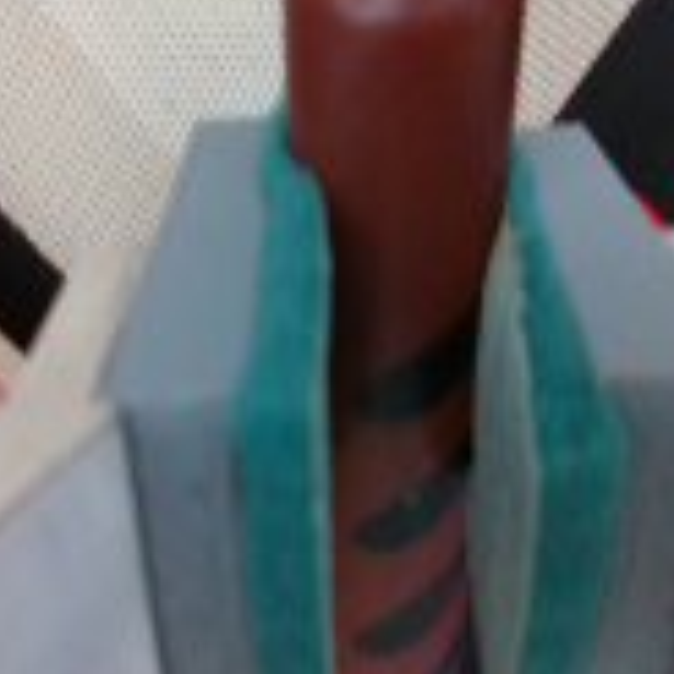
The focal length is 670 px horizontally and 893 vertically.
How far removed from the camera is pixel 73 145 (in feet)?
0.618

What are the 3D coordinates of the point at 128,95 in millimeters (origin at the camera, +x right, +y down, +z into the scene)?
(-57, -49, 183)

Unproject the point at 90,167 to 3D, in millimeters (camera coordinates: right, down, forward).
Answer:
(-70, -36, 190)

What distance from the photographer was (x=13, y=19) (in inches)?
6.99

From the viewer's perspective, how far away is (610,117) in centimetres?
17.2

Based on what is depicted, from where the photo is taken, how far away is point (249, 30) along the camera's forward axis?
0.174 m

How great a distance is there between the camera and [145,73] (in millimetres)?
181

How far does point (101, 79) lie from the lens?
0.182 meters

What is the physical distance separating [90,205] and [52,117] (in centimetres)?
2.0

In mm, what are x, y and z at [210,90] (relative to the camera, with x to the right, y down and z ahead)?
(-34, -50, 180)

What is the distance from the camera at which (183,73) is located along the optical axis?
179mm

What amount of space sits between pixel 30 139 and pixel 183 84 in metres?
0.046

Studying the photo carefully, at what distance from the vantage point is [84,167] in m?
0.190

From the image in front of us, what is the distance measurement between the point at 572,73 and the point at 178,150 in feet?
0.344

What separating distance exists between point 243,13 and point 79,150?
0.183ft

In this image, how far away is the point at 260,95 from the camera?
17.8 cm
